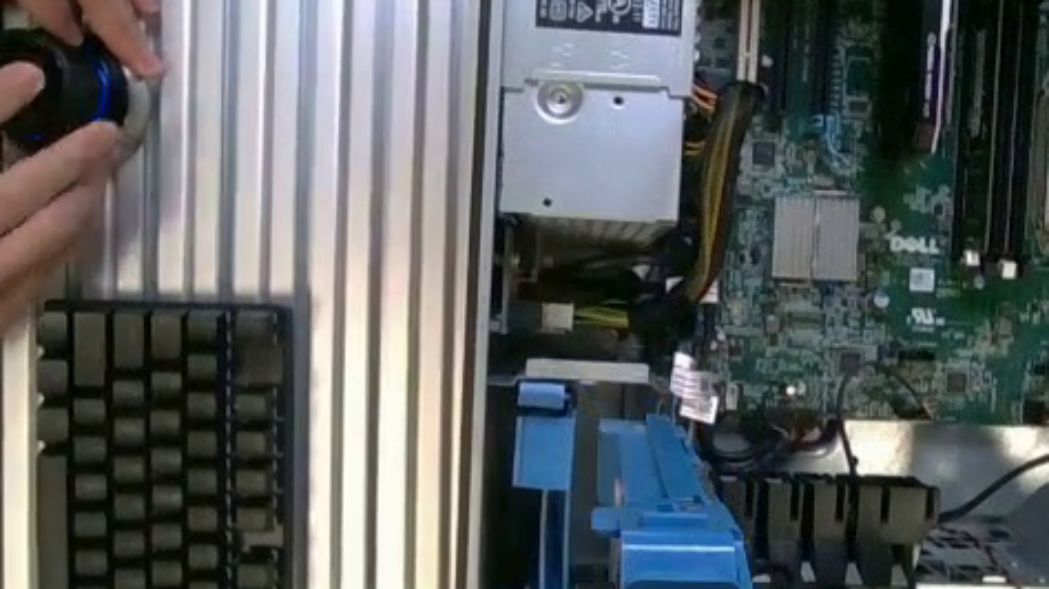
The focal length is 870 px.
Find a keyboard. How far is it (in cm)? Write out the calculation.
Location: (158, 554)
Edges: (58, 576), (286, 576)
Apparent size = 286 − 58 = 228 px
Actual size ≈ 11.2 cm
Depth = focal length × actual size / apparent size = 870 × 11.2 / 228 = 42.7 cm
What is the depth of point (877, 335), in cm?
46.1
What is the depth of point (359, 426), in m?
0.475
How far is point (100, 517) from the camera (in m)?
0.436
